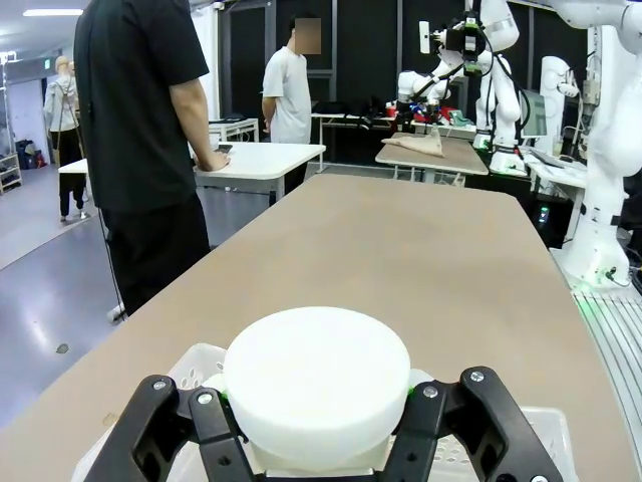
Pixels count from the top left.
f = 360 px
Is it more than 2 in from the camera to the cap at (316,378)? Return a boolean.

true

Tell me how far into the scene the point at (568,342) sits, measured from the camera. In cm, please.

about 37.1 cm

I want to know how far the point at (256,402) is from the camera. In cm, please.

about 8.5 cm

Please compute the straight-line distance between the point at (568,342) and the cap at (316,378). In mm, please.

about 429 mm

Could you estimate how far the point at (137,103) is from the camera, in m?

about 0.810 m

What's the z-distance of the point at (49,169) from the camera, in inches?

about 222.8 in

